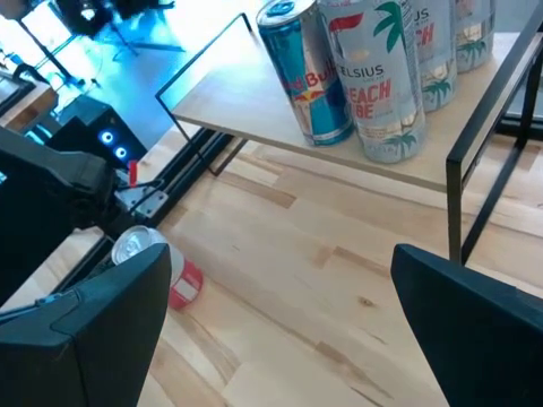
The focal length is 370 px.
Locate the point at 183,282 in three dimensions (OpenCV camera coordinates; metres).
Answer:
(-0.112, 0.100, 0.468)

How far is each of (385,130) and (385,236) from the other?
193 millimetres

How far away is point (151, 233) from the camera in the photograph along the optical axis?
17.13 inches

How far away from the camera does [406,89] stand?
27.0 centimetres

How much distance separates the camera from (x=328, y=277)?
1.477 ft

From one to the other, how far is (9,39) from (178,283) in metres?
3.690

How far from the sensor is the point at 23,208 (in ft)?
4.710

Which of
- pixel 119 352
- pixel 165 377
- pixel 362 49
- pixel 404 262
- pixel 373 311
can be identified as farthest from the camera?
pixel 165 377

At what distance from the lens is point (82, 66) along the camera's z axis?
3655 millimetres

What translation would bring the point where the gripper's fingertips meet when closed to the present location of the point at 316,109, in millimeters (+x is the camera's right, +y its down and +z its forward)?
(34, -103, 223)

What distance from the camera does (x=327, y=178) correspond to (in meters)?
0.546

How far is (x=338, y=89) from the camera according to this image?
1.061 feet

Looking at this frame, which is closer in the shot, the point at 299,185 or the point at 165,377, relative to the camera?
the point at 165,377

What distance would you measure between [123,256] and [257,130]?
21.3cm

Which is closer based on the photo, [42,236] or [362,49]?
[362,49]

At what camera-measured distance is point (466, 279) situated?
3.25 inches

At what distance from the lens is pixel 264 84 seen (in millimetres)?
490

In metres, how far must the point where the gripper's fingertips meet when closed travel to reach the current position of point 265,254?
0.400

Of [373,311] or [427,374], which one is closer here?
[427,374]

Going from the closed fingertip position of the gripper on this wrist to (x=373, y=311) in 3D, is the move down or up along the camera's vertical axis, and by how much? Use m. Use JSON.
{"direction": "down", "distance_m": 0.099}

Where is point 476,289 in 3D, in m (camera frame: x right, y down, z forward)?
(0.042, 0.018, 0.077)

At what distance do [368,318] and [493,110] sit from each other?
0.236m

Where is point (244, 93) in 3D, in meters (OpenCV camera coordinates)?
(-0.036, -0.148, 0.495)

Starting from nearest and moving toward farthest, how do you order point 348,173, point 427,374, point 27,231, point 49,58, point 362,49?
point 362,49, point 427,374, point 348,173, point 27,231, point 49,58

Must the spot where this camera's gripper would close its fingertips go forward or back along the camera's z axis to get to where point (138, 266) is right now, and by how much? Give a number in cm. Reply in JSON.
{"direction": "back", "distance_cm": 2.3}

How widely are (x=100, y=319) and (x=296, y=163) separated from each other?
0.537 metres

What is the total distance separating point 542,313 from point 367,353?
0.346 m
